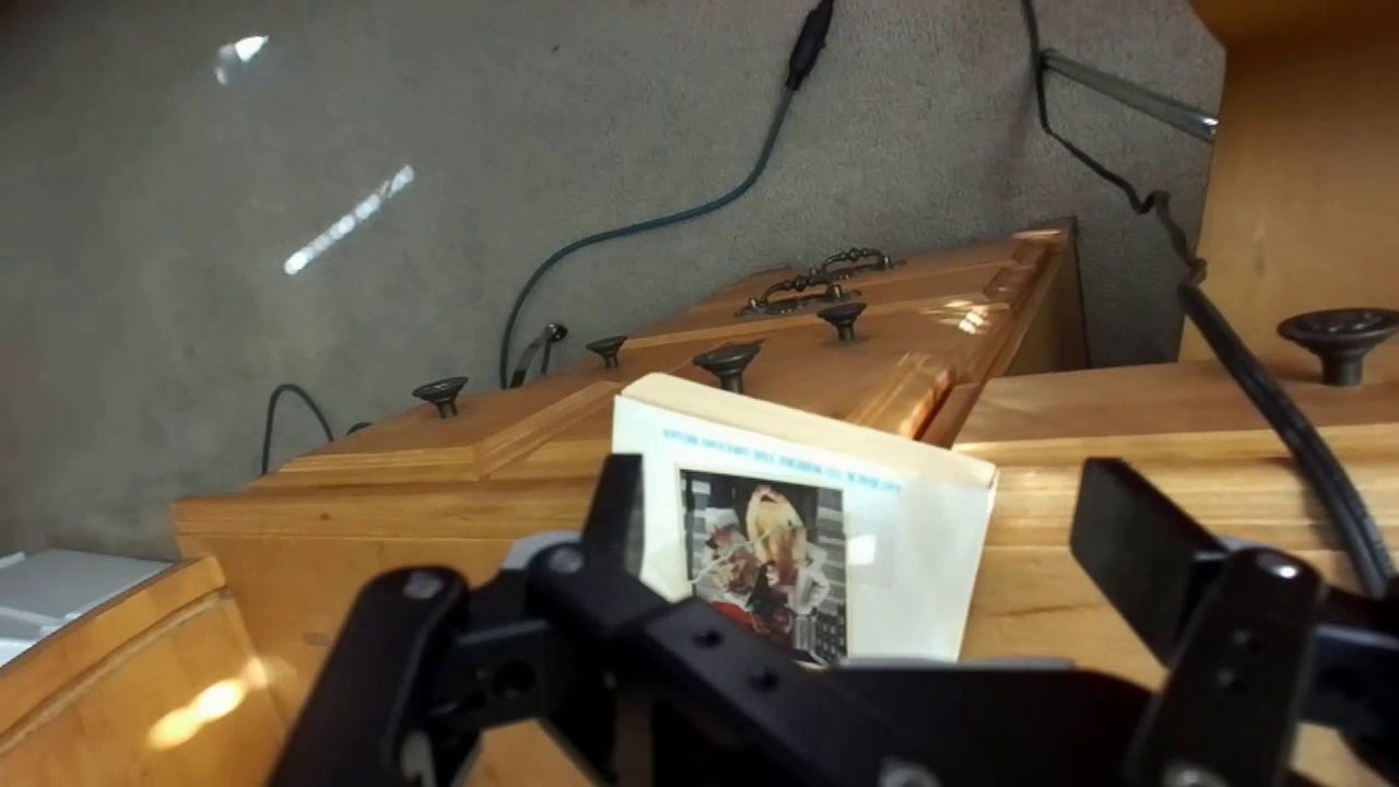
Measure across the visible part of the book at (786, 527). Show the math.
True size ≈ 6.1 cm
Edge pixels: (762, 619), (816, 416)
Size in the image = √((816 - 762)² + (619 - 416)²) = 210 px
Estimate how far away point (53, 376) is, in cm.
215.8
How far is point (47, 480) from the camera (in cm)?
238.5
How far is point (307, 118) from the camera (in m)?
1.39
